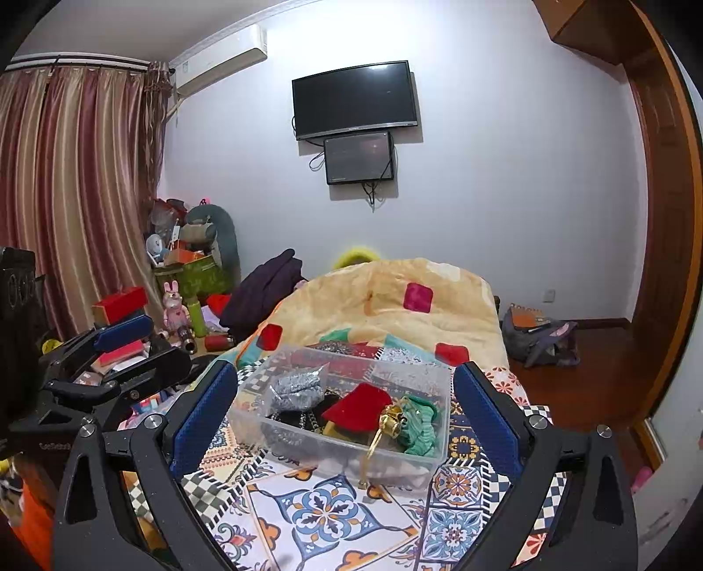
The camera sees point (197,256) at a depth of 164.2 cm.
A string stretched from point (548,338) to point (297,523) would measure 141.3 cm.
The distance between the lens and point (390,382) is 40.3 cm.
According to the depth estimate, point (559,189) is 117.1 cm from the camera.
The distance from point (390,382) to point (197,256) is 167.5 cm.
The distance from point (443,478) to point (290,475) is 18.2 cm.
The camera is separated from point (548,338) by 109.0 cm.
